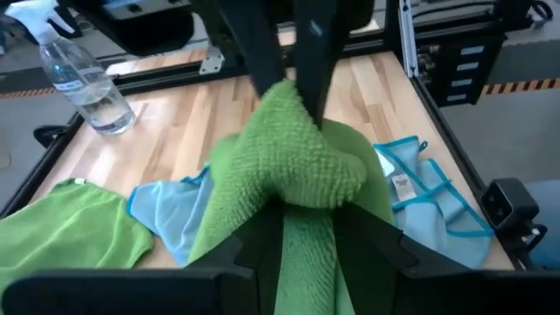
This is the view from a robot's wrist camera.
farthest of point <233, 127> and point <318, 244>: Point <233, 127>.
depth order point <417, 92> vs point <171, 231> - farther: Point <417, 92>.
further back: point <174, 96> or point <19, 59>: Point <19, 59>.
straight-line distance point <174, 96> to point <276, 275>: 646 mm.
